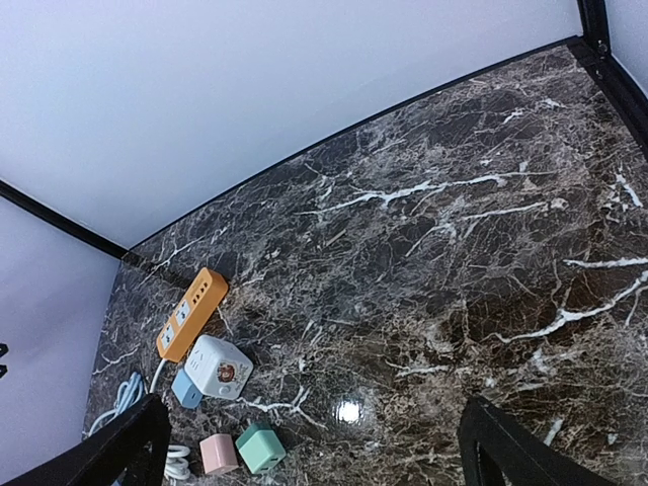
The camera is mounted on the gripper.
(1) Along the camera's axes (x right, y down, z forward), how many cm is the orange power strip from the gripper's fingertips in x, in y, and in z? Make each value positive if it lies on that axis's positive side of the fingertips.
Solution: (-15.3, 1.3, 38.8)
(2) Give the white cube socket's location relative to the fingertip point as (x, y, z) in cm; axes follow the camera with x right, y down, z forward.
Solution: (-10.8, 9.0, 27.1)
